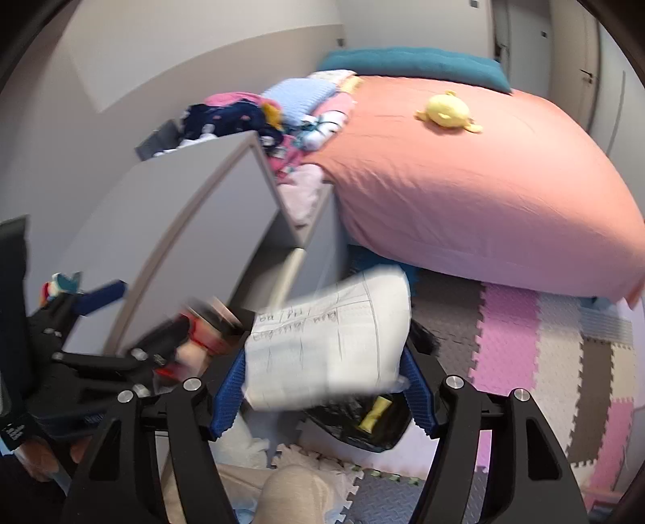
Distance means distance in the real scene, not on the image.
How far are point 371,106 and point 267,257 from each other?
2.877 ft

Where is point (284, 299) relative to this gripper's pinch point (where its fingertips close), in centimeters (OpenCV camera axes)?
(-9.1, 2.7, 43.0)

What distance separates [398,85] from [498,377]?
5.157 feet

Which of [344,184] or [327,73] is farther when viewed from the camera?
[327,73]

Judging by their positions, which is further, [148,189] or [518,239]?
[518,239]

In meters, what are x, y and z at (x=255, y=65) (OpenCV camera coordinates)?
(-0.336, -1.010, 0.857)

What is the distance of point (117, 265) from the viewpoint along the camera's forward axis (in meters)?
0.247

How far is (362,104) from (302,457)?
1482mm

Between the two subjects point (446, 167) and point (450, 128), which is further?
point (450, 128)

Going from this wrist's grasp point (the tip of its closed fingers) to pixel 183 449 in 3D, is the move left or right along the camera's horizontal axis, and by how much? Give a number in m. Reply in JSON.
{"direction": "left", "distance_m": 0.039}

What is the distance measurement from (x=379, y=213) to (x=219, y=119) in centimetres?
56.7

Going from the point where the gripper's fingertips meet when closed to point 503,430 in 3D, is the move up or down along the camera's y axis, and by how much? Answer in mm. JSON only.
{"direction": "down", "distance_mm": 17}

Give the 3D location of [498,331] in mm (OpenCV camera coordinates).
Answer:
(666, 228, 753)

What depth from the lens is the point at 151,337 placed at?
0.371 feet

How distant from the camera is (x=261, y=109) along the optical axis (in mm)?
568

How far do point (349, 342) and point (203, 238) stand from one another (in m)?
0.290

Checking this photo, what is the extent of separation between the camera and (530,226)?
0.562 m

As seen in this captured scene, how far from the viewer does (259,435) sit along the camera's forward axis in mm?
736

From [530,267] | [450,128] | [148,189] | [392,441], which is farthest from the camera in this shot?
[450,128]

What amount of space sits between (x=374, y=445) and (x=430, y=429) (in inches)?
23.08

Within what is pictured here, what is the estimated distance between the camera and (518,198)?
548 mm

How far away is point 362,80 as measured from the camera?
1244 millimetres

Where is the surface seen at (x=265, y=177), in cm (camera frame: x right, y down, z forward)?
(-10.9, -17.4, 42.4)

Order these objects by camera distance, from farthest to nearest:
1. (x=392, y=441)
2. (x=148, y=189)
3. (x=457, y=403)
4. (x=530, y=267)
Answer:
(x=530, y=267), (x=392, y=441), (x=148, y=189), (x=457, y=403)

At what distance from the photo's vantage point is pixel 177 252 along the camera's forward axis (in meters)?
0.274

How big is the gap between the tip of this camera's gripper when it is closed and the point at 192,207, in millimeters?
262

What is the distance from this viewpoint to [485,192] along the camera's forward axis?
587 mm
